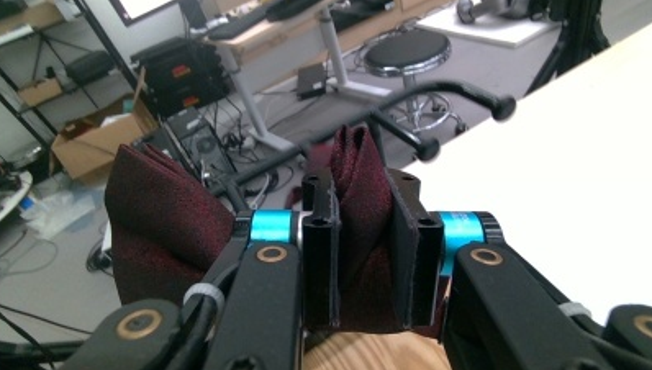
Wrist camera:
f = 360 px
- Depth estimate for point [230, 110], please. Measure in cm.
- Roughly 241.2 cm.
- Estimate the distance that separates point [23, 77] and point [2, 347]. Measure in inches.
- Roughly 86.5 in.
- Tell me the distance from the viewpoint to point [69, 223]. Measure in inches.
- Roughly 74.6 in.
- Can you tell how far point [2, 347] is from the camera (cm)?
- Roughly 90.5 cm.
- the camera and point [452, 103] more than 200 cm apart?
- No.
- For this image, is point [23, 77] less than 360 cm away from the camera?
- Yes.
